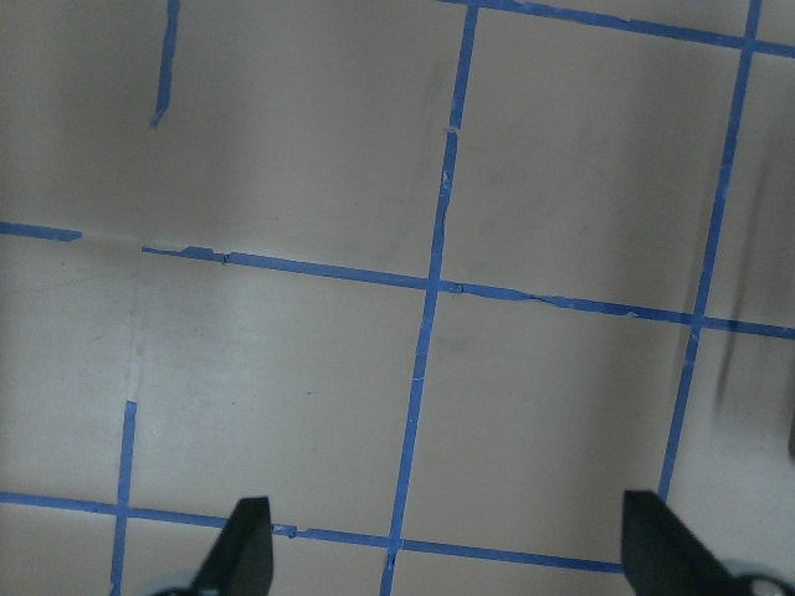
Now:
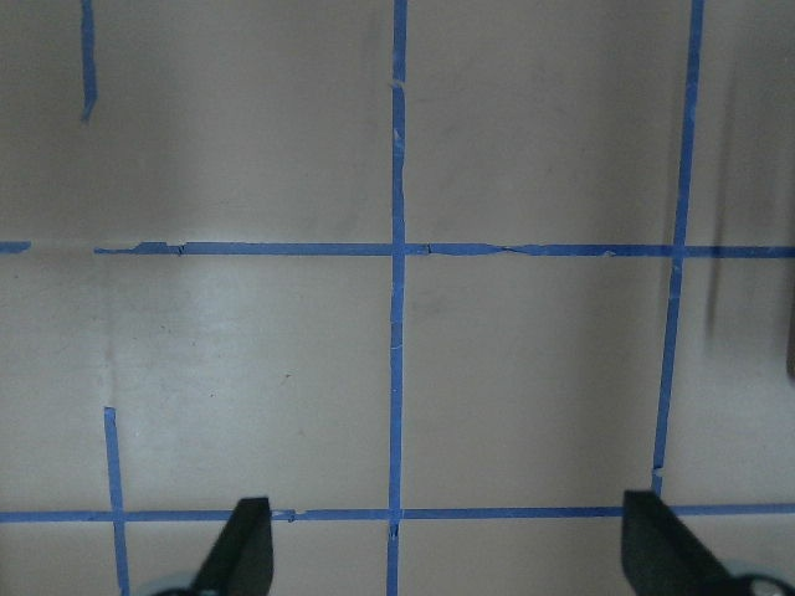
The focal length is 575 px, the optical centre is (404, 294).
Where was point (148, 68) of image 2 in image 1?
[221, 85]
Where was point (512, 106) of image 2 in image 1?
[557, 164]
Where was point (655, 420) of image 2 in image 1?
[657, 481]
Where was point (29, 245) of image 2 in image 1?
[80, 235]
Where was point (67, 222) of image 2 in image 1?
[121, 219]
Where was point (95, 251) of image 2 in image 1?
[142, 249]
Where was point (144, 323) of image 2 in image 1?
[179, 324]
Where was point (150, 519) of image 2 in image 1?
[153, 518]
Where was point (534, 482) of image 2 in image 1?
[534, 528]
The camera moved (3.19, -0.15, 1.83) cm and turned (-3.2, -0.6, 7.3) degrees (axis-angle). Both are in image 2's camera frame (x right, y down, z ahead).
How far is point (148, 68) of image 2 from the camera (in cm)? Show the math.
In image 1: (221, 85)
Lens distortion: small
Without the rotation = (221, 85) rotated by (3.2, 0.6, -7.3) degrees = (196, 74)
Shift in x = 196 - 148 = 48 px
Pixels from centre = 196 - 404 = -208 px
Depth = (focal length * move right - pixels from centre * move ahead) / shift = (575 * 3.19 - (-208) * 1.83) / 48 = (1834.25 - (-380.64)) / 48 = 2214.89 / 48 = 46.1 cm
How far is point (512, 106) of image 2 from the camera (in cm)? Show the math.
In image 1: (557, 164)
Lens distortion: small
Without the rotation = (557, 164) rotated by (3.2, 0.6, -7.3) degrees = (546, 110)
Shift in x = 546 - 512 = 34 px
Pixels from centre = 546 - 404 = 142 px
Depth = (focal length * move right - pixels from centre * move ahead) / shift = (575 * 3.19 - 142 * 1.83) / 34 = (1834.25 - 259.86) / 34 = 1574.39 / 34 = 46.3 cm
